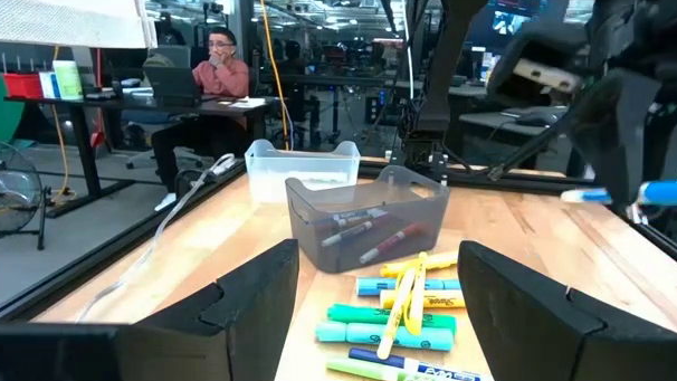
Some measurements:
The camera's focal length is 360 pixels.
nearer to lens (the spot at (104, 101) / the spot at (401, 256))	the spot at (401, 256)
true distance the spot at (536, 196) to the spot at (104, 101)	94.9 inches
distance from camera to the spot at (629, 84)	8.4 inches
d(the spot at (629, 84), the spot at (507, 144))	37.8 inches
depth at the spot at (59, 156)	138.2 inches
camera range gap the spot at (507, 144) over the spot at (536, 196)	15.5 inches
